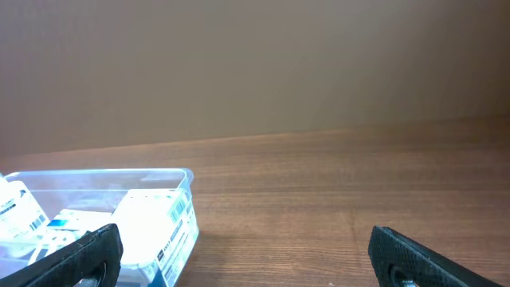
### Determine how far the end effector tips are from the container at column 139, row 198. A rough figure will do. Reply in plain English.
The straight-line distance between the gripper tips and the container is 27 cm.

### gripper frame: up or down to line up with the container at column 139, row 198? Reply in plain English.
To aim directly at the container at column 139, row 198, the end effector must shift, in its own frame, down.

